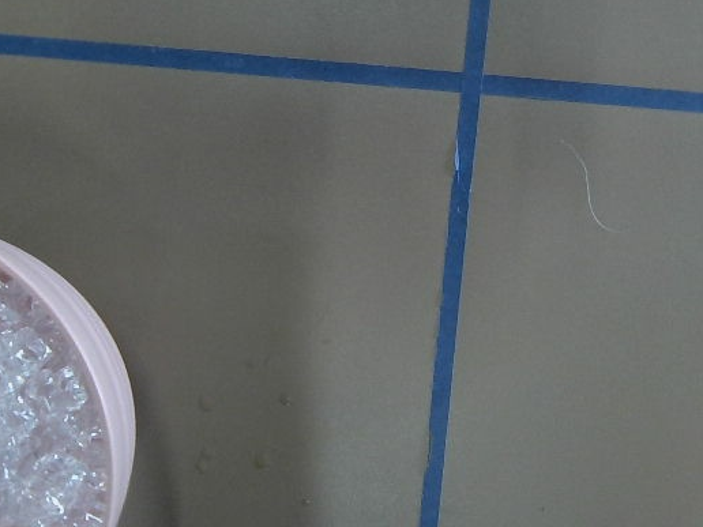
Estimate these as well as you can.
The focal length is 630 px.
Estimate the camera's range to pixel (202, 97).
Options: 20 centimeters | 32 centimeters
32 centimeters
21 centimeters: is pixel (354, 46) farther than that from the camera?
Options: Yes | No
Yes
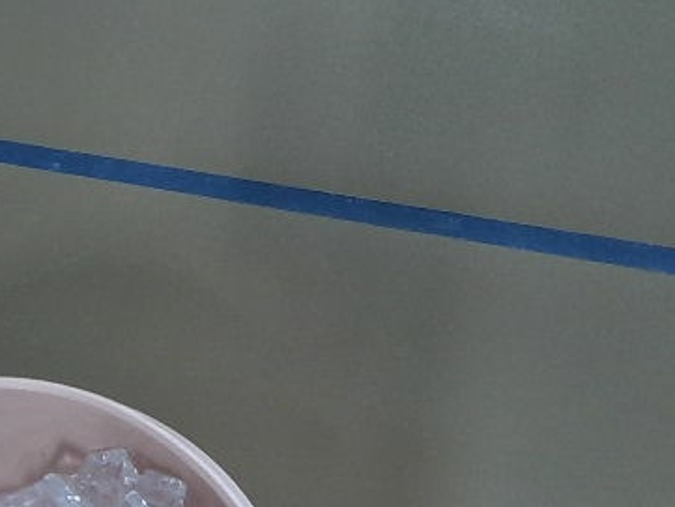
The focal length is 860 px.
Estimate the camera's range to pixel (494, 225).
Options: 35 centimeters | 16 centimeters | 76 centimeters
35 centimeters
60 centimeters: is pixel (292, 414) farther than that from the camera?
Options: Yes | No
No
